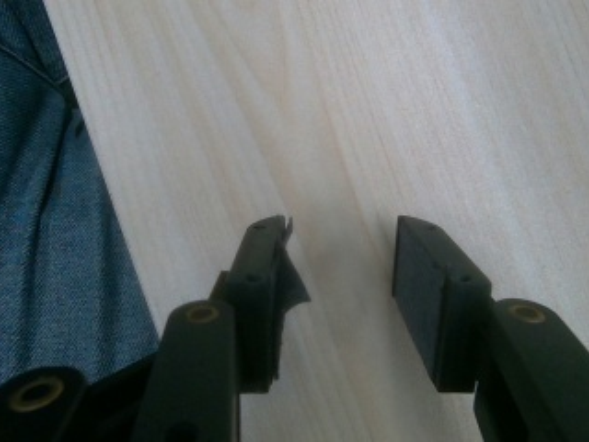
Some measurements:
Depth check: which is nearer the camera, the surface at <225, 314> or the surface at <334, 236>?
surface at <225, 314>
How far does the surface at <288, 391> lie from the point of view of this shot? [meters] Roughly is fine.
0.13
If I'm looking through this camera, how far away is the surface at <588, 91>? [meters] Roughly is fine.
0.11
